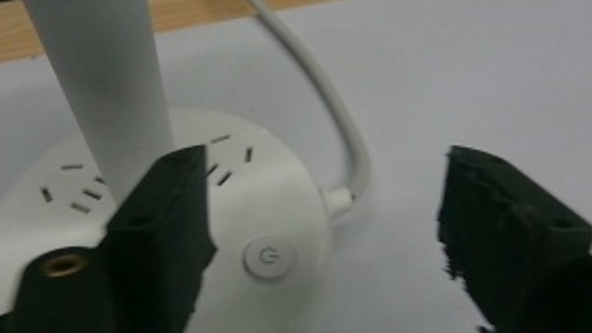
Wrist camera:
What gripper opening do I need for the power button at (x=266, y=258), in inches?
approximately 0.6 inches

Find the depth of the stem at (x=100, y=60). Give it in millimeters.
approximately 95 millimeters

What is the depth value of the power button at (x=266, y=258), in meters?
approximately 0.149 meters

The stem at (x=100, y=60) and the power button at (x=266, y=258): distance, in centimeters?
approximately 8.2 centimeters

